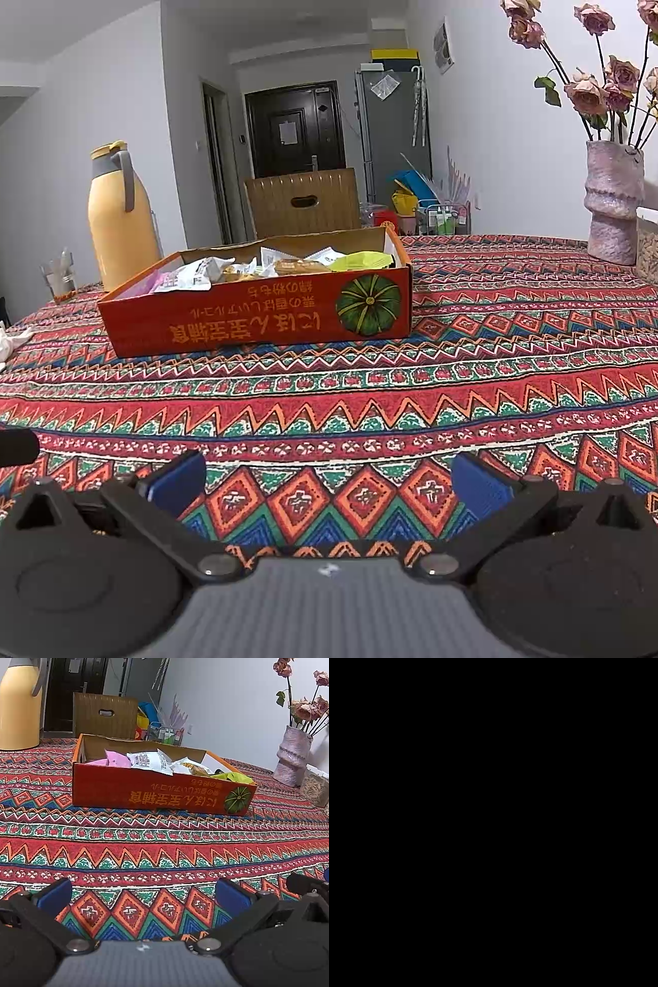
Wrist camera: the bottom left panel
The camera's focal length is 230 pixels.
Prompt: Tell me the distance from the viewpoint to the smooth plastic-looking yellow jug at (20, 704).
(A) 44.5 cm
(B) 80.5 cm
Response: A

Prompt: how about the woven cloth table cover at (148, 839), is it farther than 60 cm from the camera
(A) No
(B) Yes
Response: A

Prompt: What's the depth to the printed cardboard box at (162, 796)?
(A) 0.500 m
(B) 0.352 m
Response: B

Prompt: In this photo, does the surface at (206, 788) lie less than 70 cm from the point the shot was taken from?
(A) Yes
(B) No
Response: A

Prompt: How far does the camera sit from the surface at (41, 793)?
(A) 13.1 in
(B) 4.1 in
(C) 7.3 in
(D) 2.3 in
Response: A

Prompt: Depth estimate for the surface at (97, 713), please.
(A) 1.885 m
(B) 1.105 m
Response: B

